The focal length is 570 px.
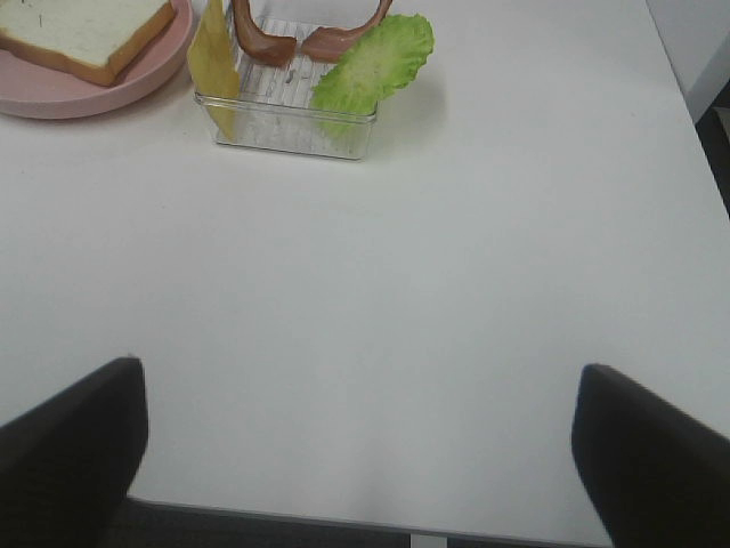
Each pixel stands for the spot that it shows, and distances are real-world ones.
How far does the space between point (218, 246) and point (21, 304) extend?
0.400 feet

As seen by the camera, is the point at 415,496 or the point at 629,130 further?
the point at 629,130

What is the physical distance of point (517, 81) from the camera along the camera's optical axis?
0.519 m

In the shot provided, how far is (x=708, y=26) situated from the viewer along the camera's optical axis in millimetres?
502

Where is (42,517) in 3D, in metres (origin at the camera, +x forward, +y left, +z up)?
(0.082, 0.046, -0.038)

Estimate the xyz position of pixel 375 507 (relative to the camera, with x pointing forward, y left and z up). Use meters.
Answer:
(0.303, -0.006, -0.134)

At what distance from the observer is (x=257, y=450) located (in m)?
0.315

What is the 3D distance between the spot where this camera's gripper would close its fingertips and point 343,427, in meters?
0.217

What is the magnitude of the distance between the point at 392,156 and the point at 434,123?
0.055m

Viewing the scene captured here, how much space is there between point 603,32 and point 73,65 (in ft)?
1.603

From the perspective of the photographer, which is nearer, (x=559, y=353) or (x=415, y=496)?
(x=415, y=496)

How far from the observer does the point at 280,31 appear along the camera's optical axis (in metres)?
0.532

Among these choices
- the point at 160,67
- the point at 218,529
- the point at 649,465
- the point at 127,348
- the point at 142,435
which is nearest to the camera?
the point at 649,465

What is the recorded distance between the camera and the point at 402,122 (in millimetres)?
476

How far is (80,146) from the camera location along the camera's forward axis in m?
0.430

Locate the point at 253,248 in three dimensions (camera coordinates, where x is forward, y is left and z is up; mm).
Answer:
(391, 76, 3)

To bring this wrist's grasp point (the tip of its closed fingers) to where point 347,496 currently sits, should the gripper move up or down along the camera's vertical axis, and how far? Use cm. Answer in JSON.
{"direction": "down", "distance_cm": 9.8}

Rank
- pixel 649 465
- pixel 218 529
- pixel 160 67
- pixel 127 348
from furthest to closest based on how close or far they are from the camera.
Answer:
pixel 160 67
pixel 127 348
pixel 218 529
pixel 649 465

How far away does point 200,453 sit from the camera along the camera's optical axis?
311mm

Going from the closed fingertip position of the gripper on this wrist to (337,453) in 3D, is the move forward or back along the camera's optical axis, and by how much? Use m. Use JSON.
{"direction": "forward", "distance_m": 0.197}

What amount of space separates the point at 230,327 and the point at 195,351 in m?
0.025

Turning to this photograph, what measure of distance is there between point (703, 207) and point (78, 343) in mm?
456

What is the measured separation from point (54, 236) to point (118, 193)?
0.051m

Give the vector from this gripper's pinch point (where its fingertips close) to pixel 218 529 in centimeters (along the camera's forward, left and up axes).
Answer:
(17.2, 7.5, -10.9)

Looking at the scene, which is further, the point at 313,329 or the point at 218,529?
the point at 313,329

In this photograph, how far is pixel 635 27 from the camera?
584 mm

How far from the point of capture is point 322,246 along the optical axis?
0.397 meters
